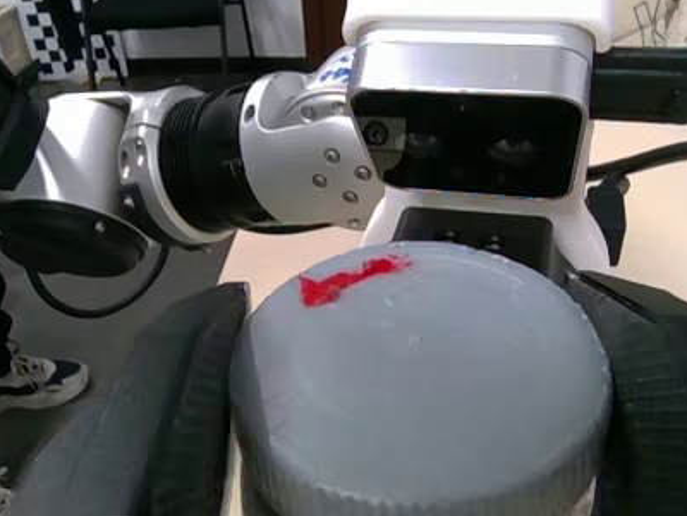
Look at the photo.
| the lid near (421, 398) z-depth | 8 centimeters |
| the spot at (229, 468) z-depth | 8 centimeters |
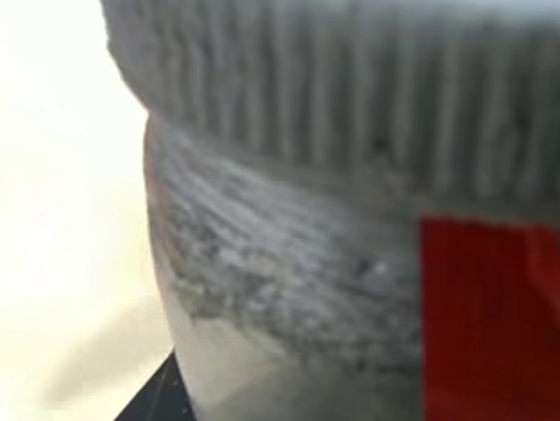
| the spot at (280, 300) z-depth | 5 centimeters |
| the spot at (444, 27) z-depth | 4 centimeters |
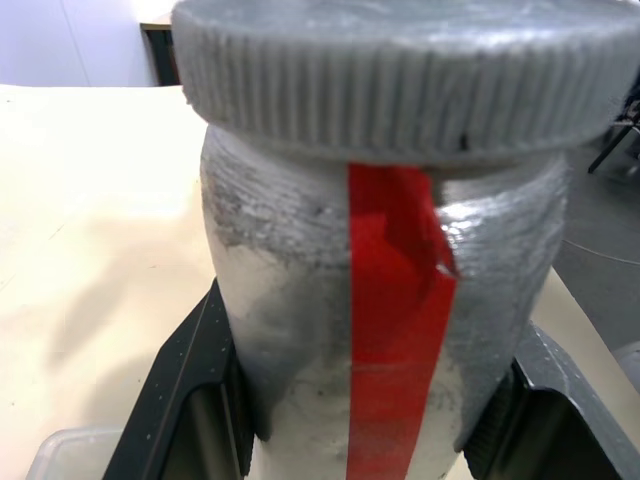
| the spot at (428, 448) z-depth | 6 centimeters |
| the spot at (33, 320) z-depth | 25 centimeters |
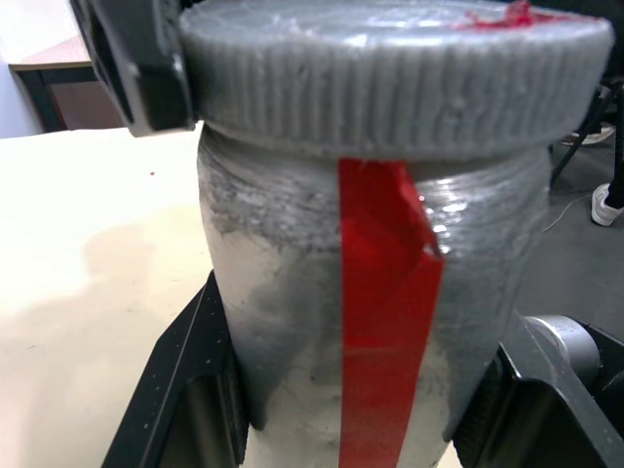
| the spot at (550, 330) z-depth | 36 centimeters |
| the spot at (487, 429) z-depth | 6 centimeters |
